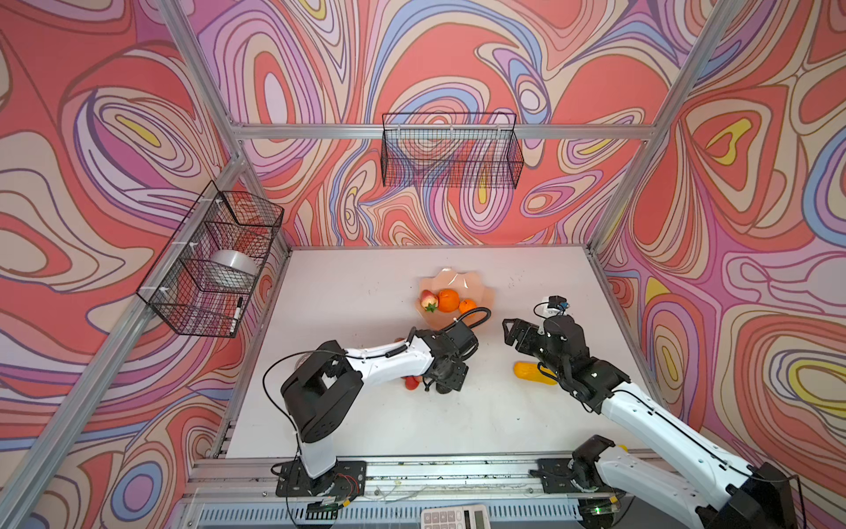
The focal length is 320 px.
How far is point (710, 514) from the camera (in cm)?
46.1
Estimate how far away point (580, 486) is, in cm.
72.3
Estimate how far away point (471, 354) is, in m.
0.787
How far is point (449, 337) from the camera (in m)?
0.701
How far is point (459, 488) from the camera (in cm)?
73.6
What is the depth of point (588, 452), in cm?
68.5
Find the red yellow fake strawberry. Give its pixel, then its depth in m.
(428, 300), 0.990 m
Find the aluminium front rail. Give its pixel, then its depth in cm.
(478, 478), 76.0 cm
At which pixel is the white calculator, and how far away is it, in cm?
(451, 513), 68.7 cm
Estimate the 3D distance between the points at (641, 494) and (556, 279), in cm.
70.1
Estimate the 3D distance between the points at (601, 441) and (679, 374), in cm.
36.4
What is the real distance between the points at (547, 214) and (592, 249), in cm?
26.0
